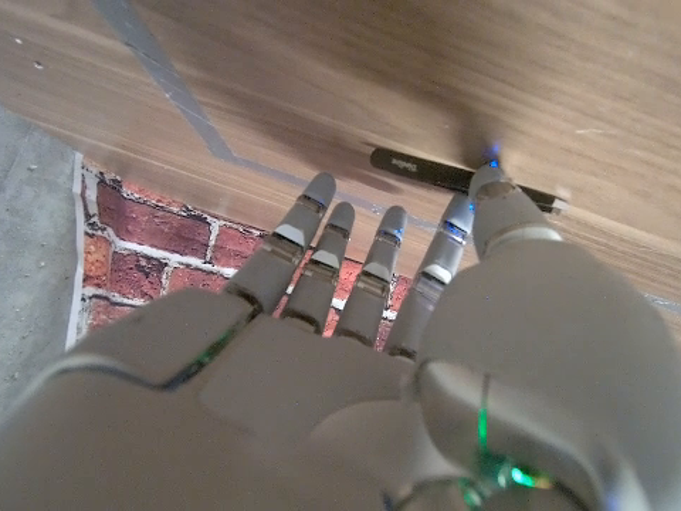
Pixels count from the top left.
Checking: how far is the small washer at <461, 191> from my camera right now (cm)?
I can't spot any small washer.
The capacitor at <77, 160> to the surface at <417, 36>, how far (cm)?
This photo doesn't show any capacitor.
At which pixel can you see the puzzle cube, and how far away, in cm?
There isn't a puzzle cube in this view.
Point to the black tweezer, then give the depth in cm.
<422, 166>, 14.6cm
